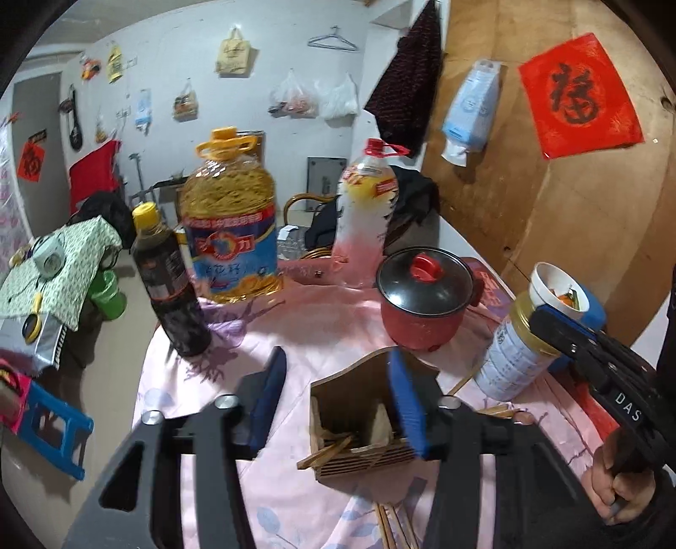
Input: I want to know how far the dark sauce bottle at (168,280) is from the camera. Give it in m.
Output: 0.300 metres
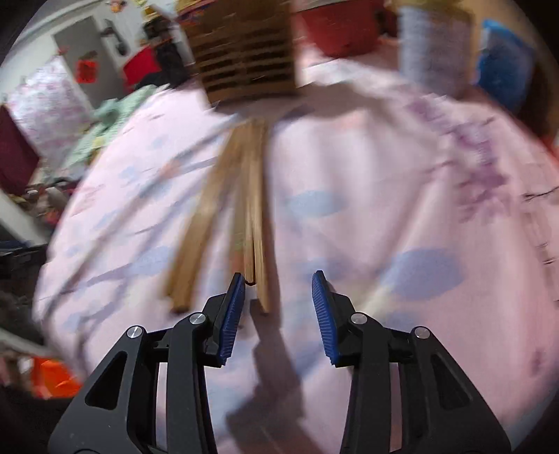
Input: I want to know how far point (245,329) is from the camera. Give it in m.
Output: 0.121 metres
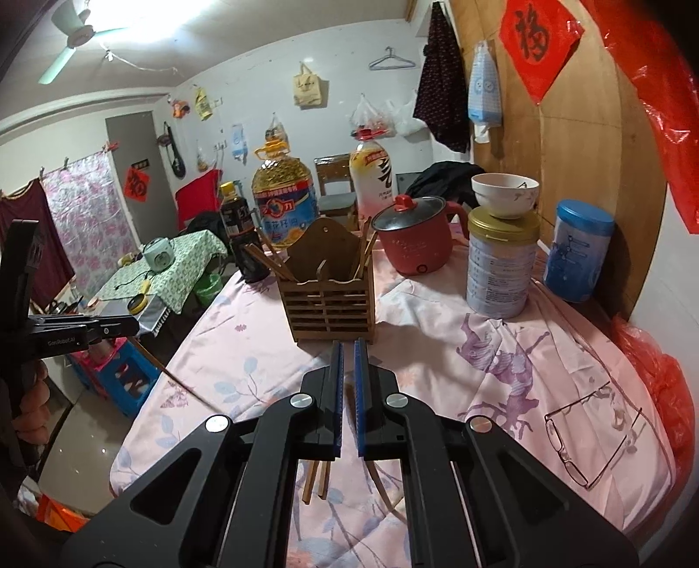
Input: I want to know how far the holder at (331,292) is from the camera. Give it in m.
Output: 0.408 metres
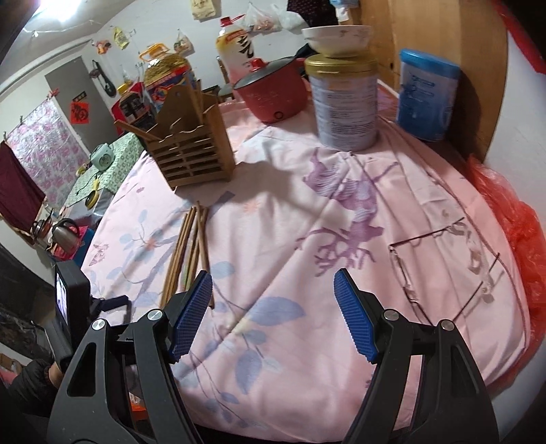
Input: I want to know how far the red pot at (273,92) is from the camera. Give it in m.
Output: 0.405 metres
